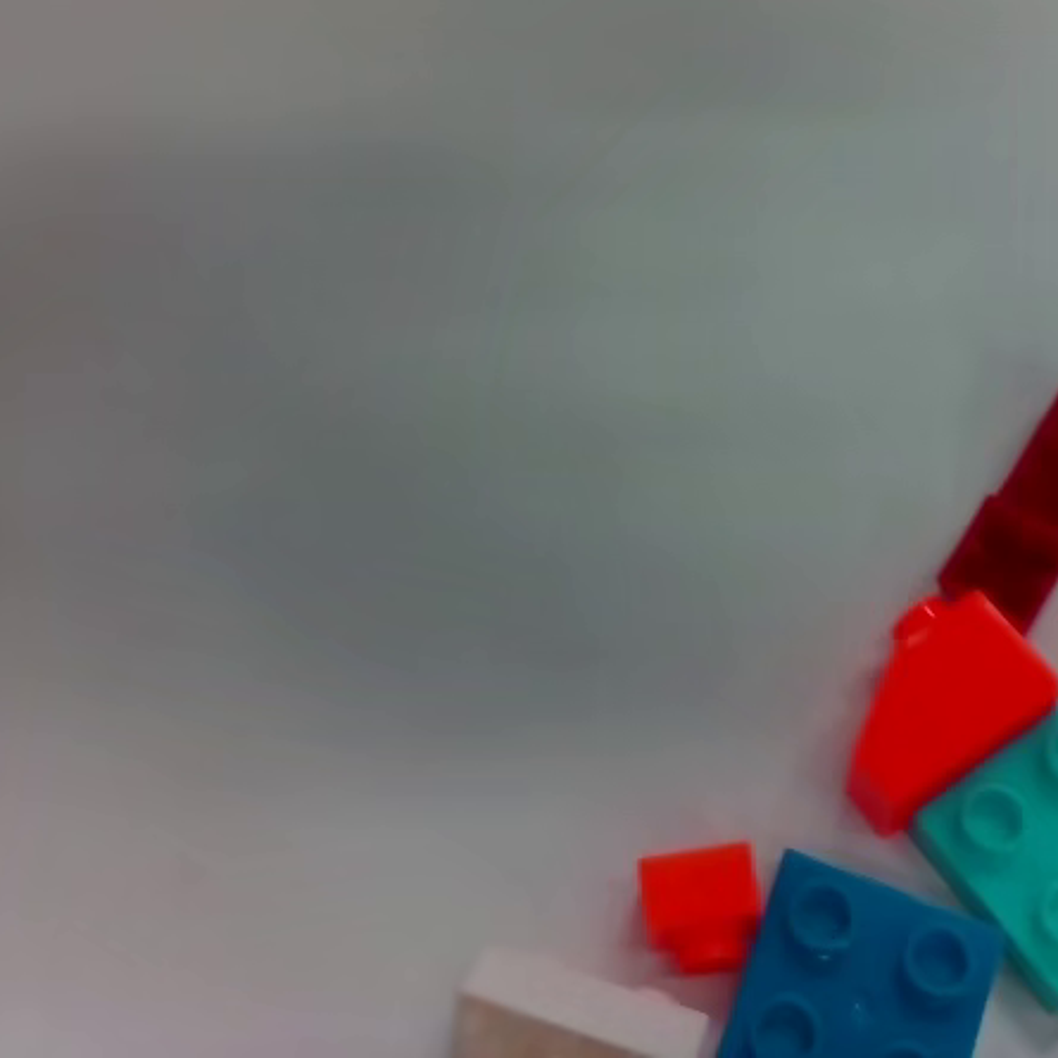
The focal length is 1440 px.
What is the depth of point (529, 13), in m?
0.285
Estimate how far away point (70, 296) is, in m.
0.255
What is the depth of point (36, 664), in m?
0.223
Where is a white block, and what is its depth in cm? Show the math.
Pixel: (524, 1009)
Opposite edges: (460, 1003), (671, 1003)
Size in the image = 671 - 460 = 211 px
Actual size ≈ 2.7 cm
Depth = focal length * actual size / size in the image = 1440 * 2.7 / 211 = 18.4 cm
